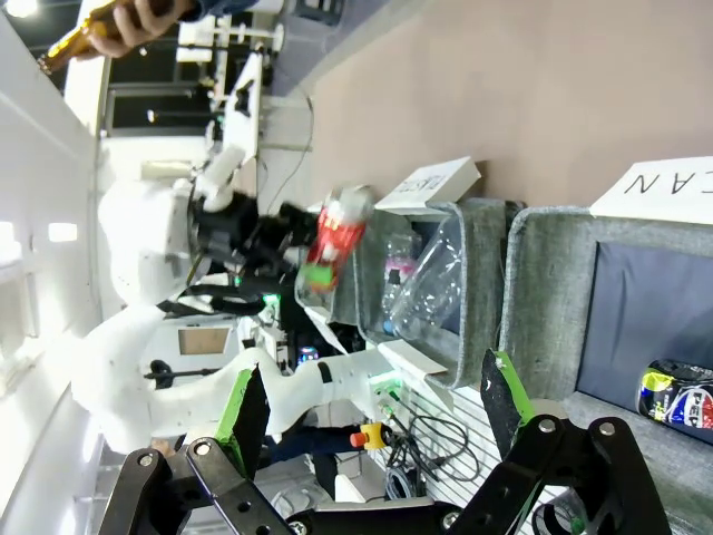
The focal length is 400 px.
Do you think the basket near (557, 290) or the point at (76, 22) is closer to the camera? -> the basket near (557, 290)
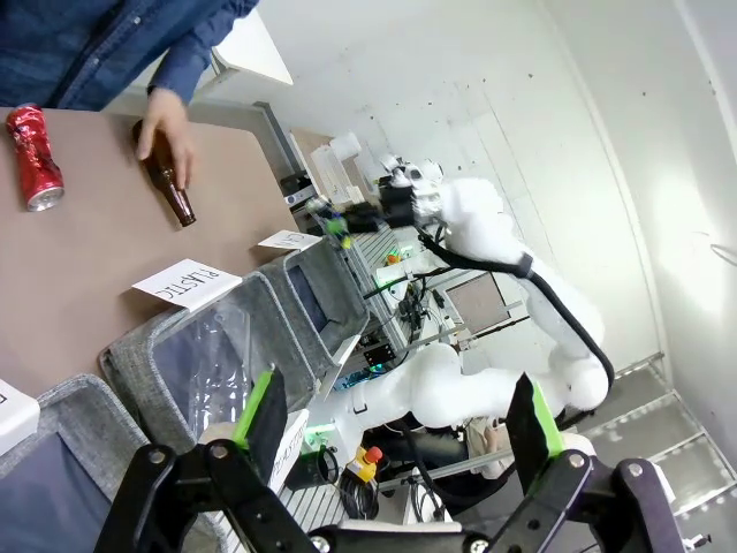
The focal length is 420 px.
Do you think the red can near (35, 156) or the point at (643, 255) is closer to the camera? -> the red can near (35, 156)
